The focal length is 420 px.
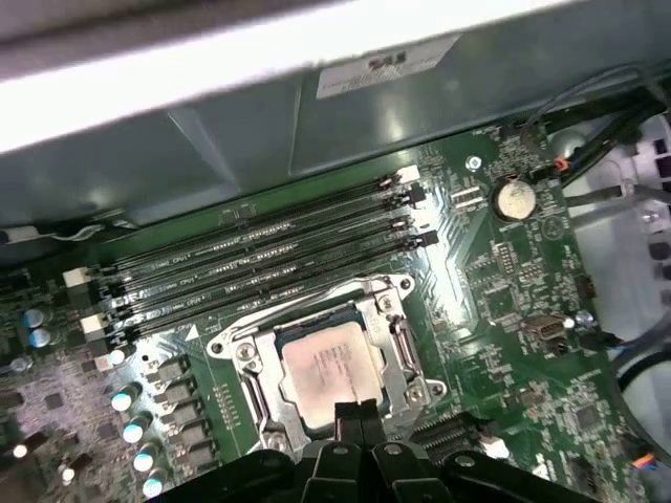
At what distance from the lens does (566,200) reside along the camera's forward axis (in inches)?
9.01

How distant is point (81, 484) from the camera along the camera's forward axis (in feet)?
0.609

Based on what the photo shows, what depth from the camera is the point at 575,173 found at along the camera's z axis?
0.226 meters

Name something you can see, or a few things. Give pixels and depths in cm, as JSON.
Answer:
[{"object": "cpu cover", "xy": [254, 369], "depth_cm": 19.3}, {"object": "coin battery", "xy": [511, 198], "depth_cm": 20.5}]

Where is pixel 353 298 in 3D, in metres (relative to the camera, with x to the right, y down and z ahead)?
(0.010, 0.020, 0.197)

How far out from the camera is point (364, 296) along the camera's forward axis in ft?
0.646

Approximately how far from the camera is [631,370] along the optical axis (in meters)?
0.228

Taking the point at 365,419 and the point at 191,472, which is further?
the point at 191,472

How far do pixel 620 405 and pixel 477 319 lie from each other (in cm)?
8.9

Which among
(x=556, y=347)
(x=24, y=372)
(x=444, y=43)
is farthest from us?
(x=556, y=347)

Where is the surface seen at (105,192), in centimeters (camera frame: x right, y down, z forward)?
(-7.1, -2.0, 12.9)

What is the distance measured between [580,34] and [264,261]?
0.143m

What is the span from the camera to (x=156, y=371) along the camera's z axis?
0.189 meters

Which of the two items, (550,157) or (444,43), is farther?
(550,157)

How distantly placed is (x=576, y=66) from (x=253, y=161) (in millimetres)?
120

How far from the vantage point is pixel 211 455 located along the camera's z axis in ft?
0.616

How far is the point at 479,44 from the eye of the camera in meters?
0.094

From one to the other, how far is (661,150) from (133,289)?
0.279 metres
